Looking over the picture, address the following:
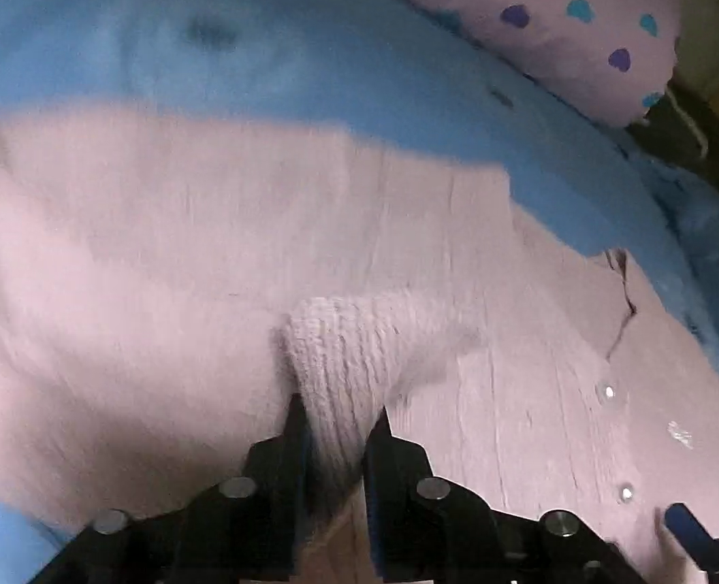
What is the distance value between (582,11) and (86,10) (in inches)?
23.98

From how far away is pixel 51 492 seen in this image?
0.087 m

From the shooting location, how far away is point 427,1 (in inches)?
19.68

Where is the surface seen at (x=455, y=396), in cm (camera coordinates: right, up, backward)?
(4.1, -4.4, -17.2)

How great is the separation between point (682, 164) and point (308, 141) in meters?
1.064

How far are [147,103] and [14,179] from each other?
0.085 metres

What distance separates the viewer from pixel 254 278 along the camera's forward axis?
158mm

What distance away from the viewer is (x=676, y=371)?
11.13 inches

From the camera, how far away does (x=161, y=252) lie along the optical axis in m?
0.145

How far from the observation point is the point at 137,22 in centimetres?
22.3

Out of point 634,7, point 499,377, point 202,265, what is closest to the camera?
point 202,265

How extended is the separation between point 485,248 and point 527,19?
471 millimetres

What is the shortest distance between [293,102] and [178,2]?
0.535 feet

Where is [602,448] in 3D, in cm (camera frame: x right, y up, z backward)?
(13.9, -8.7, -19.7)

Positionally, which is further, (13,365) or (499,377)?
(499,377)

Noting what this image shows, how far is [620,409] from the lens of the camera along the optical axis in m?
0.224

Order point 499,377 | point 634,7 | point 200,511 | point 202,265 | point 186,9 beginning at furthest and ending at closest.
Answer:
1. point 634,7
2. point 186,9
3. point 499,377
4. point 202,265
5. point 200,511

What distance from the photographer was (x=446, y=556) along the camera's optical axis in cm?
5.8

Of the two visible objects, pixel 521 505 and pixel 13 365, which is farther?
pixel 521 505

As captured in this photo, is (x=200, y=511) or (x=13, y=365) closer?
(x=200, y=511)

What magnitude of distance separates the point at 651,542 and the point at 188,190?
32.4 centimetres

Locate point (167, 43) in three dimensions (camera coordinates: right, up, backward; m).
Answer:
(-0.125, 0.167, -0.222)

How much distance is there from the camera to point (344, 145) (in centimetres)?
22.6
